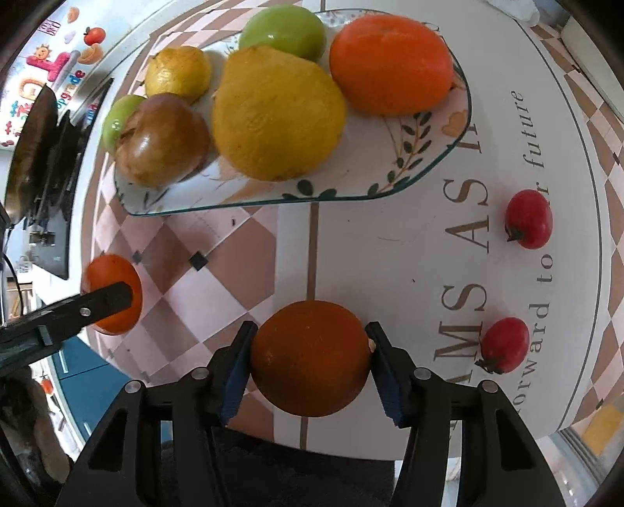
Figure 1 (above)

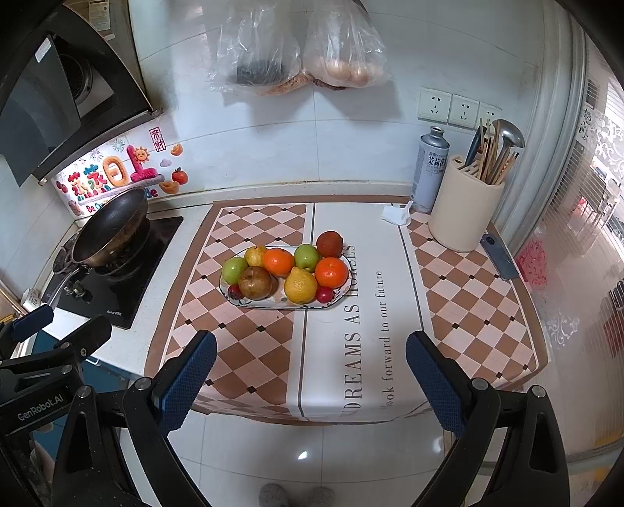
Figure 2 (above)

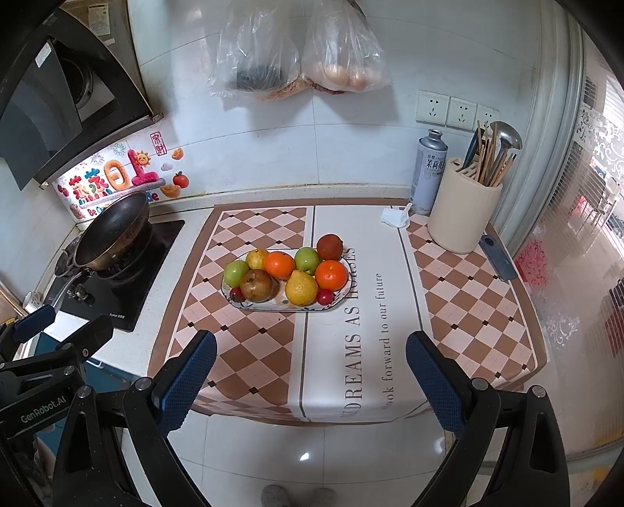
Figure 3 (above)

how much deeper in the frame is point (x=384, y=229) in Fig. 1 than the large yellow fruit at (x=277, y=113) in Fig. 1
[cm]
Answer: 5.1 cm
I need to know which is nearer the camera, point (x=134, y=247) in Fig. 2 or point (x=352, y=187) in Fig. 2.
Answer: Point (x=134, y=247) in Fig. 2
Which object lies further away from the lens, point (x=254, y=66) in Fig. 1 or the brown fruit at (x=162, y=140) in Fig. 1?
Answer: The brown fruit at (x=162, y=140) in Fig. 1
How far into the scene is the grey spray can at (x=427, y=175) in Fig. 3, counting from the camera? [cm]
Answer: 54.5 cm
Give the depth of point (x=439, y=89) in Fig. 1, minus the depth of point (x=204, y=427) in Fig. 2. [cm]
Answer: -85.0 cm
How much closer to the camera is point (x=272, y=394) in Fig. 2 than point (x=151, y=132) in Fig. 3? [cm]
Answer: 16.3 cm
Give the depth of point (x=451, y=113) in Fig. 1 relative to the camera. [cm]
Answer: 9.0 cm
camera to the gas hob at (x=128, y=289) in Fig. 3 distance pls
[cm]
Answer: 54.1 cm
